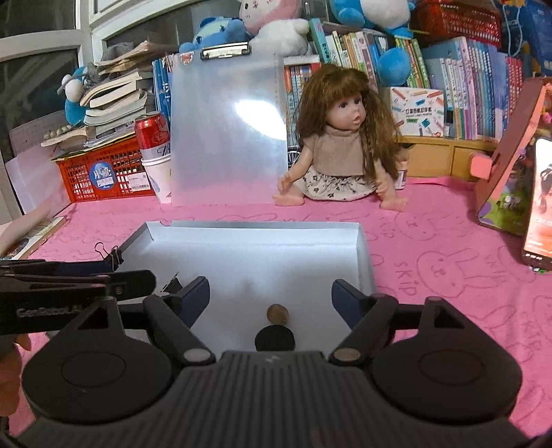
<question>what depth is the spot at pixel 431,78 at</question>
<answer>Somewhere near 16.2 inches.</answer>
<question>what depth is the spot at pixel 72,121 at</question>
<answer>Somewhere near 20.5 inches.</answer>
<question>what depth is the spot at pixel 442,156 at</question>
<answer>Somewhere near 17.0 inches.</answer>
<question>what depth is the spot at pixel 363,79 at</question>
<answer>Somewhere near 13.3 inches.</answer>
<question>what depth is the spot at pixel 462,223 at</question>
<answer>Somewhere near 12.6 inches.</answer>
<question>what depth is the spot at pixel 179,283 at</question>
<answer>Somewhere near 10.5 inches.</answer>
